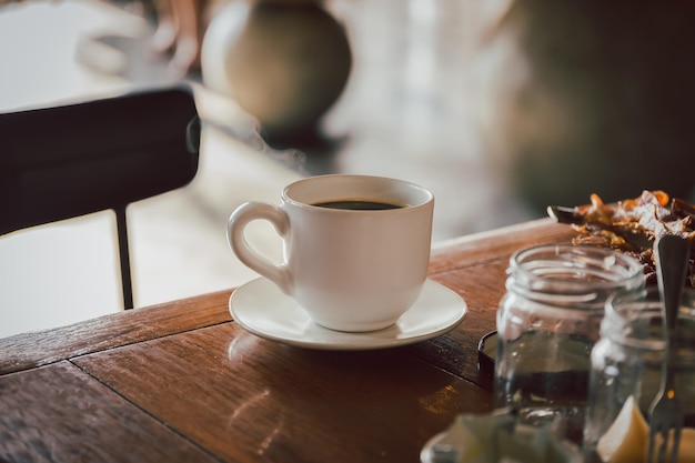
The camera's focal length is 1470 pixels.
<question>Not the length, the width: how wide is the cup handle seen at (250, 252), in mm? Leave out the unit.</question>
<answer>37</answer>
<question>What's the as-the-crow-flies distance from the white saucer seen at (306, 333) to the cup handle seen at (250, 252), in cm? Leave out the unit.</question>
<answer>6</answer>
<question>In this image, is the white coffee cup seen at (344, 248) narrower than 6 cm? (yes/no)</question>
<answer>No</answer>
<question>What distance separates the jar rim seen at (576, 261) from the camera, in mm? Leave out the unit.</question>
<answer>827</answer>
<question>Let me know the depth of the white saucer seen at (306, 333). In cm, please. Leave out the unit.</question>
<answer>90</answer>
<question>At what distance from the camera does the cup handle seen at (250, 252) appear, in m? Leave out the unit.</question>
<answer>0.91</answer>
